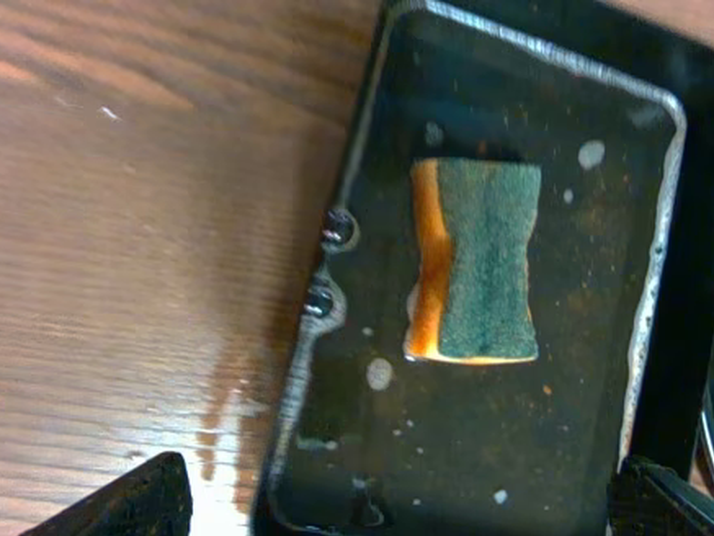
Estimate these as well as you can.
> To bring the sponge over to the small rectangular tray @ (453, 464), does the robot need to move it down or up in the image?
down
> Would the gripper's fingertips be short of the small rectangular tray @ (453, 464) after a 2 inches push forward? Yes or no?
yes
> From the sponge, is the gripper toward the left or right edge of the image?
left
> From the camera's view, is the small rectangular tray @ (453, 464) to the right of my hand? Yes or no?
yes
